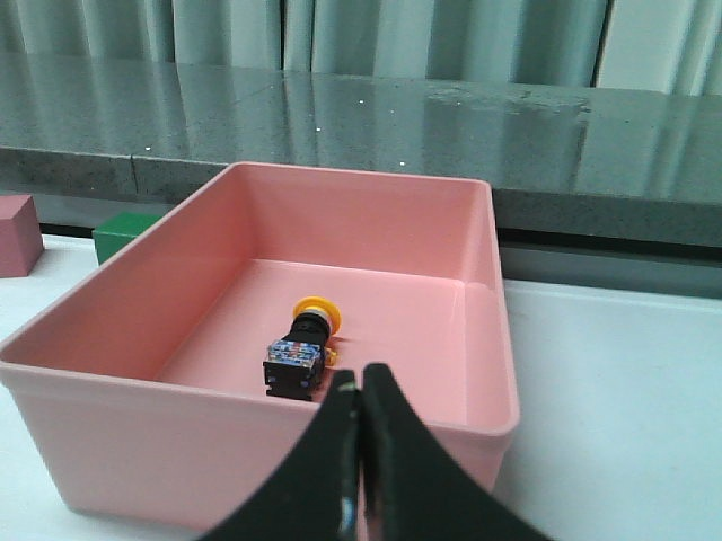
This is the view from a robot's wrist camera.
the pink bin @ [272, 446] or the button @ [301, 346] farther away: the button
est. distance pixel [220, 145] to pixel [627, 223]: 41cm
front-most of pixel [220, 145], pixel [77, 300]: pixel [77, 300]
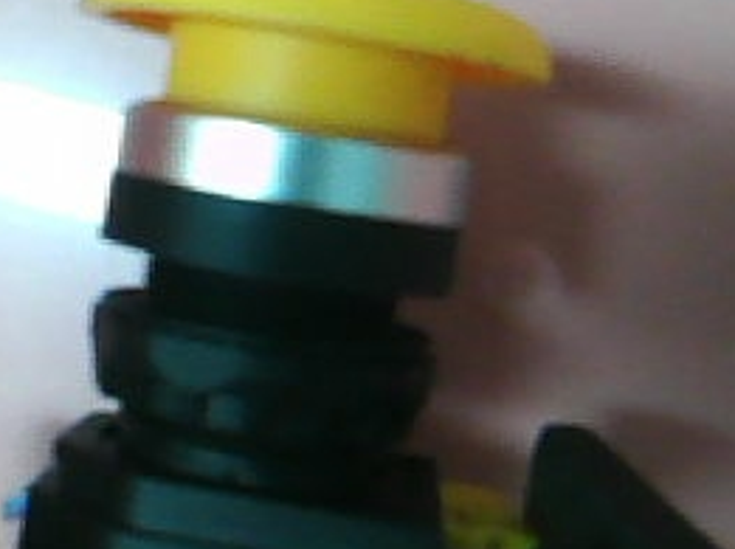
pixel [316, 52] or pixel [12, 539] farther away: pixel [12, 539]
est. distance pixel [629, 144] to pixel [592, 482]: 5cm
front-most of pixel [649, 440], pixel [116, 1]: pixel [116, 1]
